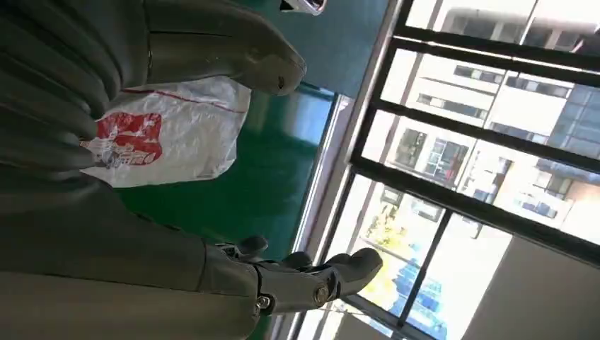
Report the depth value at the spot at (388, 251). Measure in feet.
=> About 8.2 ft.
